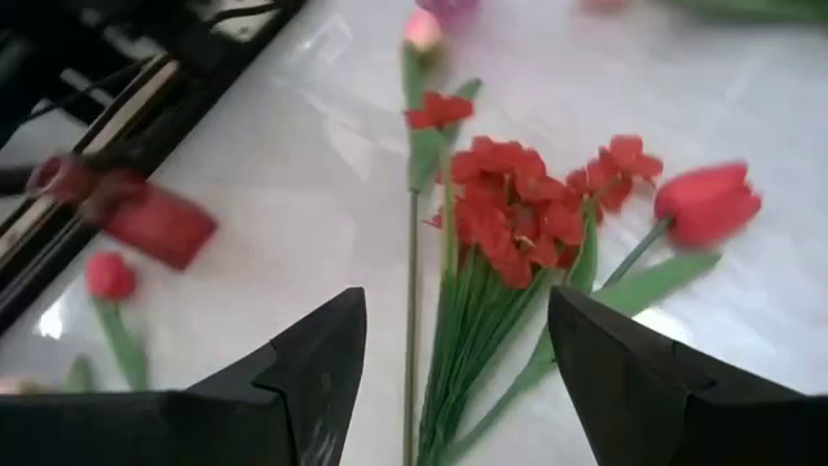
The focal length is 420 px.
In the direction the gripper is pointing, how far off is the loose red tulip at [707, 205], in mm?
That'd be 98 mm.
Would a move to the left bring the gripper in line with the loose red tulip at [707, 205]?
No
